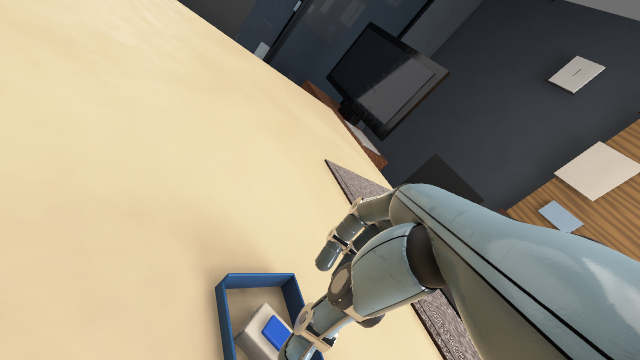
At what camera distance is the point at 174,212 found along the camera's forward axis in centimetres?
26.2

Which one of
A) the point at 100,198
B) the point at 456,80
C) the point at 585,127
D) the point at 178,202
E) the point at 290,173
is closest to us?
the point at 100,198

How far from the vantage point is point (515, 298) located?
5.4 cm

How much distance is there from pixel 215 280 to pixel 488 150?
11.247 ft

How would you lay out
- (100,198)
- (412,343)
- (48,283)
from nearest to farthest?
(48,283) → (100,198) → (412,343)

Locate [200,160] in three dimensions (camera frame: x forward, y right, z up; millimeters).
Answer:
(348, -163, 27)

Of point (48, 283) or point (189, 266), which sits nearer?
point (48, 283)

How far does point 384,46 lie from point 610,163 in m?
2.196

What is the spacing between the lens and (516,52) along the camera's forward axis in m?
3.020

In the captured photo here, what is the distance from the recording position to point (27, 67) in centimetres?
26.6

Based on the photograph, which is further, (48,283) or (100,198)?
(100,198)

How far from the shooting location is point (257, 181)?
1.333 feet

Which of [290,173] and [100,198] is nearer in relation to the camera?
[100,198]

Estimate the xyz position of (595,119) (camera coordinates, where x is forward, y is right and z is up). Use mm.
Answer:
(2415, 2604, 572)

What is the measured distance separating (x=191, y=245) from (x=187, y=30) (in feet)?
2.287

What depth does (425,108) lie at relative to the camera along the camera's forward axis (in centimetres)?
362.7

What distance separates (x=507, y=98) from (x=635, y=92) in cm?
95.1

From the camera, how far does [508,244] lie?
64mm

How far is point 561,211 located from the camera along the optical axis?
2334mm

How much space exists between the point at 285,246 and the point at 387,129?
68.71 inches

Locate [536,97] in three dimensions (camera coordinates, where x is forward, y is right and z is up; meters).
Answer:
(2.773, 2.350, 0.896)

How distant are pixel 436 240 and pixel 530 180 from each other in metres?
3.306

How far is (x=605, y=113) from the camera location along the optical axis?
2380 mm
